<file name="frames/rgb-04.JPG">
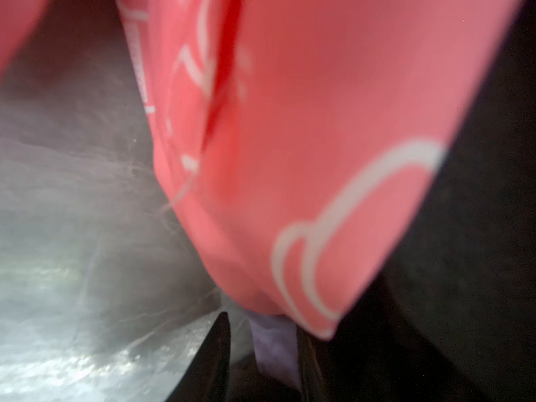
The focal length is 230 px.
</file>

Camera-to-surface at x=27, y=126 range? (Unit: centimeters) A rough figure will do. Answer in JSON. {"result_cm": 7}
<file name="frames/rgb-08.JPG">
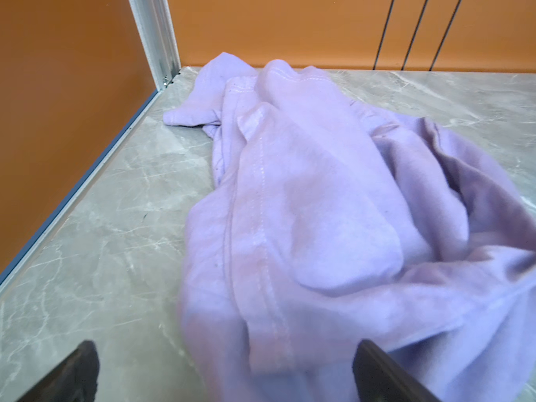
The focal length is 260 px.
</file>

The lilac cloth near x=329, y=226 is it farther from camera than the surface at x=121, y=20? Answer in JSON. {"result": false}
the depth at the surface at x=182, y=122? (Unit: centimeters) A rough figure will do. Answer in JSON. {"result_cm": 31}
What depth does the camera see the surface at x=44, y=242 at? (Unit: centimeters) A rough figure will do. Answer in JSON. {"result_cm": 22}
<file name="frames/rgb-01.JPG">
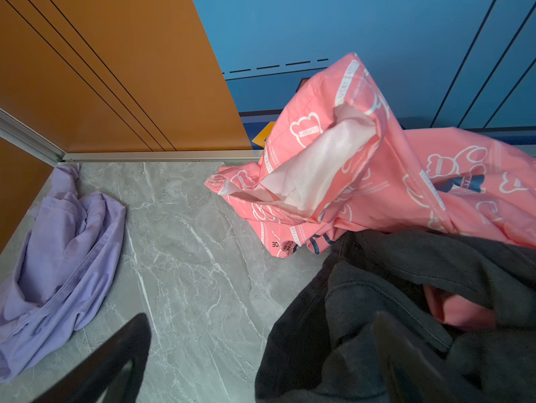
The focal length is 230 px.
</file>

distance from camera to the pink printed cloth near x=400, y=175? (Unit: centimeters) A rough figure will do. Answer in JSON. {"result_cm": 20}
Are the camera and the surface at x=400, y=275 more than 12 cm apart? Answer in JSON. {"result": true}
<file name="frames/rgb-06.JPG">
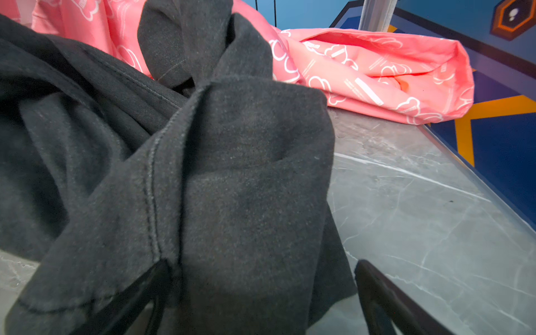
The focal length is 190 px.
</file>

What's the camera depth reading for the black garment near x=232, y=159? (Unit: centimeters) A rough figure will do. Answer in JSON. {"result_cm": 9}
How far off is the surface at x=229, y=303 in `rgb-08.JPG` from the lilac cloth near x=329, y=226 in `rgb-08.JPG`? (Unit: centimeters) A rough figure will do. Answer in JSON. {"result_cm": 7}
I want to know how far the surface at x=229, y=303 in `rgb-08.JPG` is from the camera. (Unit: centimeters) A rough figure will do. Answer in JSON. {"result_cm": 15}
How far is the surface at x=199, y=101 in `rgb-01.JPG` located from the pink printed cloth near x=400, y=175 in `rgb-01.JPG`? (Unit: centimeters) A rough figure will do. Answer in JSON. {"result_cm": 35}
